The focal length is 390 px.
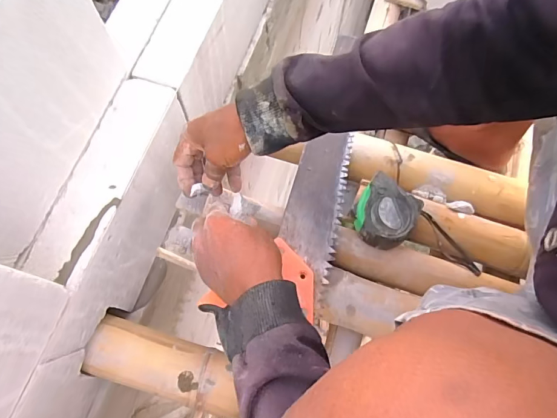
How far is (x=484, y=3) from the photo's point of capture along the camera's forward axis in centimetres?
29.2

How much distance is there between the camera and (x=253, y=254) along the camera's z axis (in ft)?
1.163

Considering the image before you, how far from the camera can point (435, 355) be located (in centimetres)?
11.3

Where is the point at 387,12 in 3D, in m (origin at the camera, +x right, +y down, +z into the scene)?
(0.200, -0.360, 0.712)

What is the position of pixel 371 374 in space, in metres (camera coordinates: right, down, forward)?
(0.027, 0.048, 0.112)

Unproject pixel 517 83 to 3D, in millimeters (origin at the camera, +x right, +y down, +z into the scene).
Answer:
(175, -92, 285)

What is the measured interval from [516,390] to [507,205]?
1.592 feet

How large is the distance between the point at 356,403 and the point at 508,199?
507mm

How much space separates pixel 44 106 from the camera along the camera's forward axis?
0.425m

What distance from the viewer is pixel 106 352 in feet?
1.791

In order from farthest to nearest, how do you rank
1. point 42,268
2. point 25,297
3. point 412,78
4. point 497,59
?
point 42,268, point 25,297, point 412,78, point 497,59

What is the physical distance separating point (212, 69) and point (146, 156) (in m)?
0.225

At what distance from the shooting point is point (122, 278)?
559 mm

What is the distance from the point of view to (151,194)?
0.575 meters

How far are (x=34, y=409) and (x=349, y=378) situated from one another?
48.3cm

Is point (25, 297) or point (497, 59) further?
point (25, 297)

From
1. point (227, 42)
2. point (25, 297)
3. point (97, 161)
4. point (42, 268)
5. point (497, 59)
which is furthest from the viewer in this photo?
point (227, 42)

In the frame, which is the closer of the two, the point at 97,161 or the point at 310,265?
the point at 310,265

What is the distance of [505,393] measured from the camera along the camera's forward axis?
10.3 cm

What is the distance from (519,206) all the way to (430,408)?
1.662ft

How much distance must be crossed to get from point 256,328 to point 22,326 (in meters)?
0.241

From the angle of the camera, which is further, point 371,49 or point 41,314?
point 41,314

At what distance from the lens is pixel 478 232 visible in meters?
0.510
